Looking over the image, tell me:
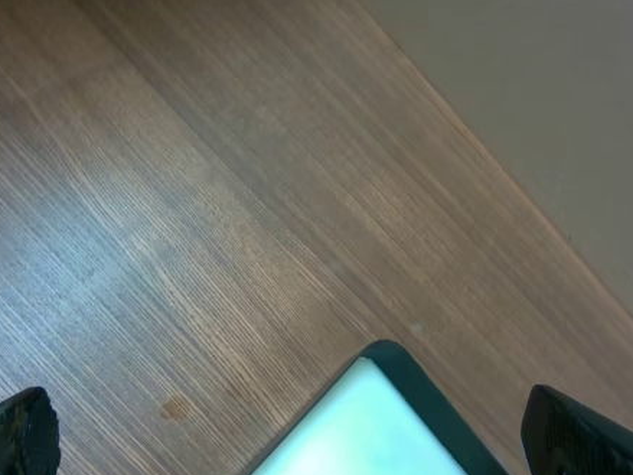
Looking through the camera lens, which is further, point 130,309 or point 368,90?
point 368,90

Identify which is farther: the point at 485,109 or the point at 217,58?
the point at 485,109

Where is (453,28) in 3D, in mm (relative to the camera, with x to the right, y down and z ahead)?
(140, -215, 492)

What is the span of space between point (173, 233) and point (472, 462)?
0.30m

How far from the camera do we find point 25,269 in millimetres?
311

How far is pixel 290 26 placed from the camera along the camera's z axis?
19.32 inches

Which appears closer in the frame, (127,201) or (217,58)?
(127,201)

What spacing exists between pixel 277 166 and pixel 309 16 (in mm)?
196

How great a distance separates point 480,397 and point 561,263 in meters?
0.19

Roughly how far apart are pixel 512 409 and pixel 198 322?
29.3cm

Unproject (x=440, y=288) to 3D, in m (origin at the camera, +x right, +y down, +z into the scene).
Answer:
(0.116, 0.048, 0.446)

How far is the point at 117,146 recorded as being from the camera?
1.210ft

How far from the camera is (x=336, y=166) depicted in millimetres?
450

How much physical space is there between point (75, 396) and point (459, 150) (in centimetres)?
43.6

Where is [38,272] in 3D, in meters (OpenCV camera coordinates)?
(-0.194, 0.024, 0.314)

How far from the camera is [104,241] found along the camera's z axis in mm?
339

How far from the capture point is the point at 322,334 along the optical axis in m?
0.38

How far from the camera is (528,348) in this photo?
461mm

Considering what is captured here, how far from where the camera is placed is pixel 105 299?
1.068ft

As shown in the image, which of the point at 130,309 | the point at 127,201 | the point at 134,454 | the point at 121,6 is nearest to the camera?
the point at 134,454

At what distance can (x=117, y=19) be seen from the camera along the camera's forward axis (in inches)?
16.20

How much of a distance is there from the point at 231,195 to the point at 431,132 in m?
0.24

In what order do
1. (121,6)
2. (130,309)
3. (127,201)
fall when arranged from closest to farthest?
(130,309) < (127,201) < (121,6)
